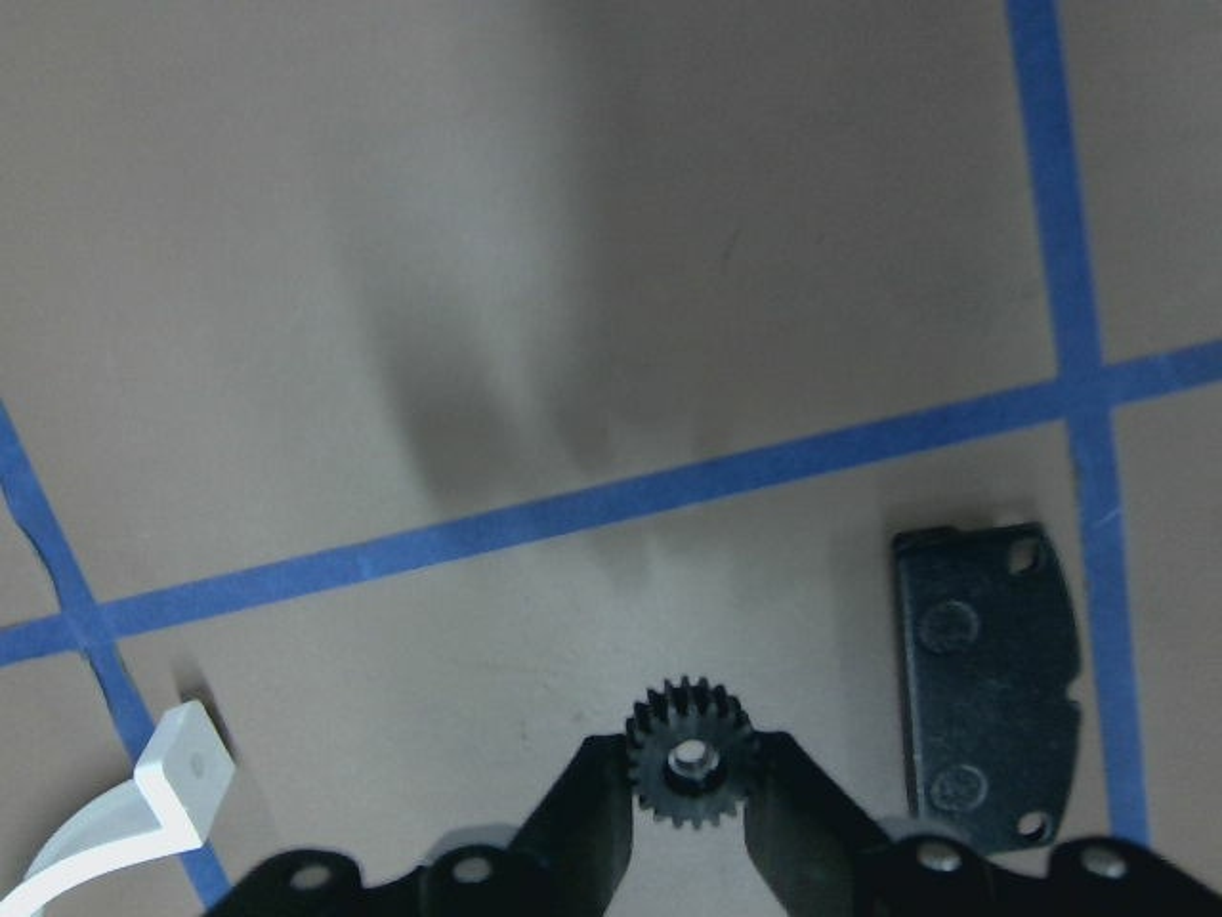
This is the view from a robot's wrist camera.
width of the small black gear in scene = 2.1 cm.
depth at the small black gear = 15.0 cm.
